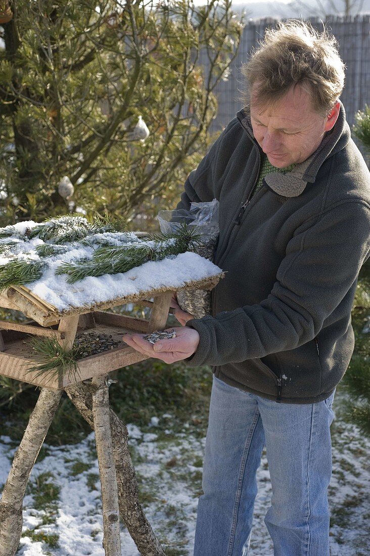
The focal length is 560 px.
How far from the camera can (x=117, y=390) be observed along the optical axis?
3.89 meters

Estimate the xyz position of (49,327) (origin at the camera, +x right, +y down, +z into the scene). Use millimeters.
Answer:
(-397, 144, 1628)

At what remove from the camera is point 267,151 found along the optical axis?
4.89 feet

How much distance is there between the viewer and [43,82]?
2.82 metres

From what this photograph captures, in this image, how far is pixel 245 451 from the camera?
1.97 m

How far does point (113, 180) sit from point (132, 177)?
166 mm

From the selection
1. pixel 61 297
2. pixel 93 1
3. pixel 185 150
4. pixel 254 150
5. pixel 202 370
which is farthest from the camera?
pixel 202 370

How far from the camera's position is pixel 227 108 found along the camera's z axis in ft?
21.0

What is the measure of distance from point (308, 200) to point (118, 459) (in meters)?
1.06

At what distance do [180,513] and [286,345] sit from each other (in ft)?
5.70

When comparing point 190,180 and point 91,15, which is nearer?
point 190,180

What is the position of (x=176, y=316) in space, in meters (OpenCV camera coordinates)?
(-0.03, 0.13, 1.84)

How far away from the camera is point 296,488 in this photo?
1722 mm

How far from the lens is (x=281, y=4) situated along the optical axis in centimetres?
1552

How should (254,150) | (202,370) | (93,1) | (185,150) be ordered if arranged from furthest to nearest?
(202,370), (185,150), (93,1), (254,150)

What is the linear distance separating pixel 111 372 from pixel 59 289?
2477 millimetres

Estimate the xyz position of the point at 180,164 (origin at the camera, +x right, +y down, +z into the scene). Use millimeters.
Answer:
(-31, -738, 3600)

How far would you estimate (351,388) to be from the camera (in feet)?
8.64

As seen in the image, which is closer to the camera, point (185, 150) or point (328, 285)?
point (328, 285)

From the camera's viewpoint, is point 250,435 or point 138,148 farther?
point 138,148

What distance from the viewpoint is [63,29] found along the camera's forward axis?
2963mm

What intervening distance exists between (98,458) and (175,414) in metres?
2.15

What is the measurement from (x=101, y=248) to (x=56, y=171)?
185cm
